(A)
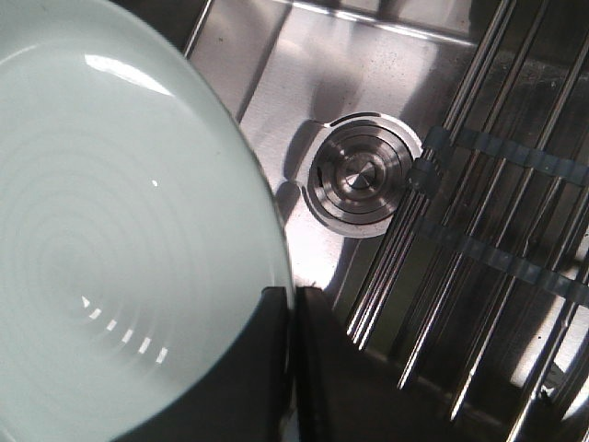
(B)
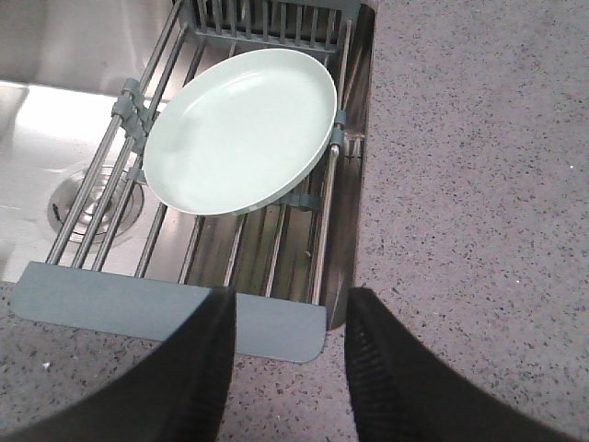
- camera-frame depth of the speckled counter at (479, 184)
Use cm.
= 33.8
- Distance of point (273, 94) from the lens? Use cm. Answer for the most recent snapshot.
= 43.0
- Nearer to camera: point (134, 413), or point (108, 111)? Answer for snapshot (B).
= point (134, 413)
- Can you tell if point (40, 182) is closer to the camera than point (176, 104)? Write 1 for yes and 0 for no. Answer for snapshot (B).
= 0
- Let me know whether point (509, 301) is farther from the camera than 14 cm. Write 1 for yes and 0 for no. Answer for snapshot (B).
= 1
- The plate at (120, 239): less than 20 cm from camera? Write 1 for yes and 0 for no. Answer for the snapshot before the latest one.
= 1
